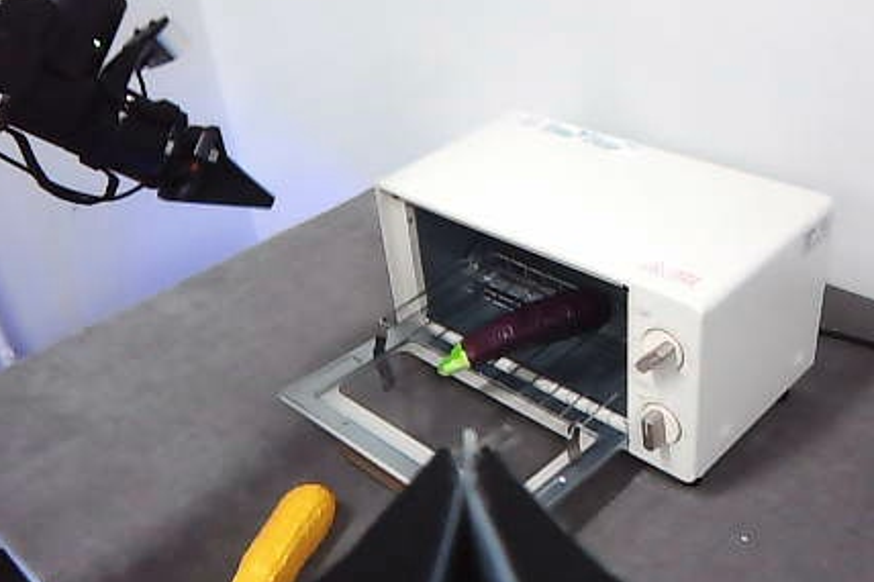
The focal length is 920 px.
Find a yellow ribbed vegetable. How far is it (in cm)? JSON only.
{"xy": [295, 529], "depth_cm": 73.4}
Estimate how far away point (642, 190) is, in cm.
80.4
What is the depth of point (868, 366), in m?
0.89
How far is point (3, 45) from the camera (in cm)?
58.8
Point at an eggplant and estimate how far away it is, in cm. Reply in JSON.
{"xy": [570, 313], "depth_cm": 82.0}
